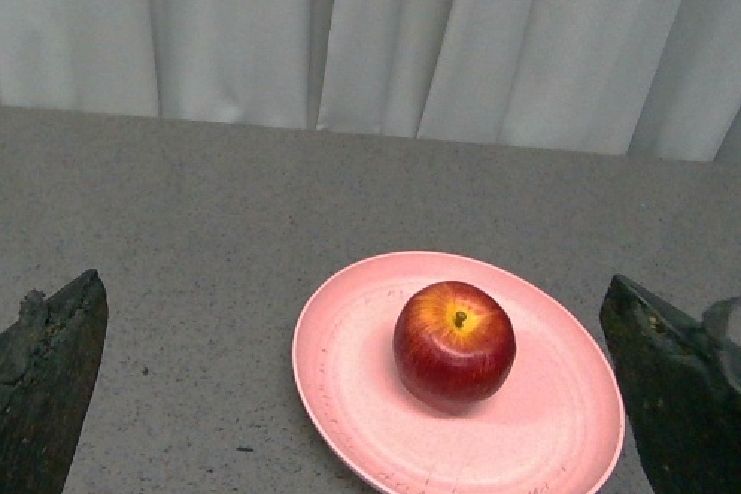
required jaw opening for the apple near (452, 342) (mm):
74
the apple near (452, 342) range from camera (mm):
376
